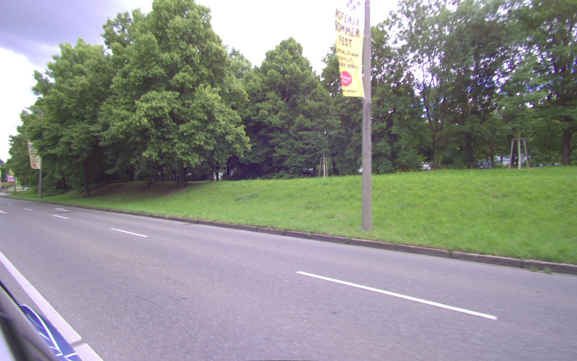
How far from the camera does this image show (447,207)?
9665 mm

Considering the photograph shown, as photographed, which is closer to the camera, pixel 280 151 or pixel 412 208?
pixel 412 208

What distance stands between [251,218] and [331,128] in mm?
25610

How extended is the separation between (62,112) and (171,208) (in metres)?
21.4

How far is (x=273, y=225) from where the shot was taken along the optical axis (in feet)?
34.0

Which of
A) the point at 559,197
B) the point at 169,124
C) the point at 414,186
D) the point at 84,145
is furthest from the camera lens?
the point at 84,145

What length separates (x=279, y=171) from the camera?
41014 mm

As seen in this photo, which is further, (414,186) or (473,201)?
(414,186)

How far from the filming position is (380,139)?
1344 inches

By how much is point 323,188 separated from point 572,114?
22.6 metres

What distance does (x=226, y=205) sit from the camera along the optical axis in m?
16.5

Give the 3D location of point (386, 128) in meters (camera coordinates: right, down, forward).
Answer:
(10.14, -4.95, 29.84)

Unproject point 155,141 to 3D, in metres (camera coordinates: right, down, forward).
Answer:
(-9.21, -2.62, 21.46)

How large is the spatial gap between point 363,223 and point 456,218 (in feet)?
8.90

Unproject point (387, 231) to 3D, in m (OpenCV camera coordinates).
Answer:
(2.98, 1.44, 8.65)

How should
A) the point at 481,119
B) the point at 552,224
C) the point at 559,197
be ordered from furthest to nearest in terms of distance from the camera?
the point at 481,119, the point at 559,197, the point at 552,224

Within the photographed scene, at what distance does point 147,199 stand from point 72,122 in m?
13.3

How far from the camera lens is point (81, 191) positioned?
40.3 metres

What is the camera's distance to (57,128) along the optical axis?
29.9 meters

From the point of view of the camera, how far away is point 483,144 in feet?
101

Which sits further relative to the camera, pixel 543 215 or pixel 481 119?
pixel 481 119

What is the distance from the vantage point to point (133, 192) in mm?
30221

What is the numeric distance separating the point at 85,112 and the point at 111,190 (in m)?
11.2
